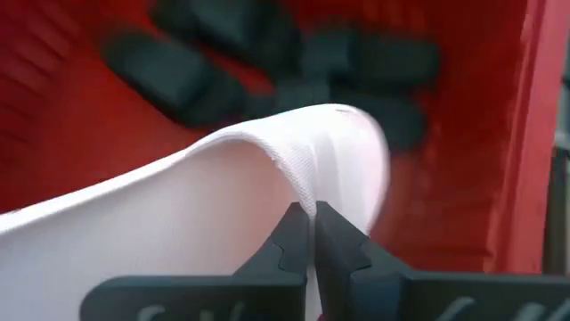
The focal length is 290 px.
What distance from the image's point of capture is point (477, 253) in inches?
7.00

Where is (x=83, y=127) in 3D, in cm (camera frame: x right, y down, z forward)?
(-30.1, -5.2, 43.2)

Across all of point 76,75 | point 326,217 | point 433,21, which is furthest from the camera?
point 76,75

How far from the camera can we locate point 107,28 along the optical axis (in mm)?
482

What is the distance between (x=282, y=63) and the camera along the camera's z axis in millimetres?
401

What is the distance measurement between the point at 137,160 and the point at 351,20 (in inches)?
13.88

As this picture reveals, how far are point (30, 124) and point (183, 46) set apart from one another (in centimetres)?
25.4

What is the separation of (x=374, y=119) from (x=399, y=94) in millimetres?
50

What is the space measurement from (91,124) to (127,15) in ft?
0.674

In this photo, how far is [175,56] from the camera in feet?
1.304

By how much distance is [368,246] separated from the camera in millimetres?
71

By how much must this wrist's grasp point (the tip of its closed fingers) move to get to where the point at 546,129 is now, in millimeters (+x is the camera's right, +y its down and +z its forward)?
(168, -41, 85)

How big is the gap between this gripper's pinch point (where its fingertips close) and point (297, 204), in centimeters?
0.9

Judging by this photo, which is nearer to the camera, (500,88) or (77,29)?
(500,88)

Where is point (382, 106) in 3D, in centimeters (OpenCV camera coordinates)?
(13.3, -7.4, 38.5)

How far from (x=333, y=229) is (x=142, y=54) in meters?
0.452

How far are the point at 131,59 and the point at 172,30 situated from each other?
0.250 ft

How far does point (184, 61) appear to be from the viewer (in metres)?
0.393

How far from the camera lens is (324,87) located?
0.377 metres

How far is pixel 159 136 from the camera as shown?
0.423m

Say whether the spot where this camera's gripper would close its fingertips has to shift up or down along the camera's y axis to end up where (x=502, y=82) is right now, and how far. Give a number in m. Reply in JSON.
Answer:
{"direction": "up", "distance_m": 0.079}

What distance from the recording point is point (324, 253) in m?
0.080

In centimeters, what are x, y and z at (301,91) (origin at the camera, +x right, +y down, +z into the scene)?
(2.5, -9.4, 38.2)

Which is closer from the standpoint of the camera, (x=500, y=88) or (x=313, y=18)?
(x=500, y=88)

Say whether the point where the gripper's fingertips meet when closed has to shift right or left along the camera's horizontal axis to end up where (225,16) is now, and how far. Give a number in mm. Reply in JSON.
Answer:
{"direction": "left", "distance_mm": 88}

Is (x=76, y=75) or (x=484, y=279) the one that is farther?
(x=76, y=75)

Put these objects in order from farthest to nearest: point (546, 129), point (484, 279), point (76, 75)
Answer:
point (76, 75), point (546, 129), point (484, 279)
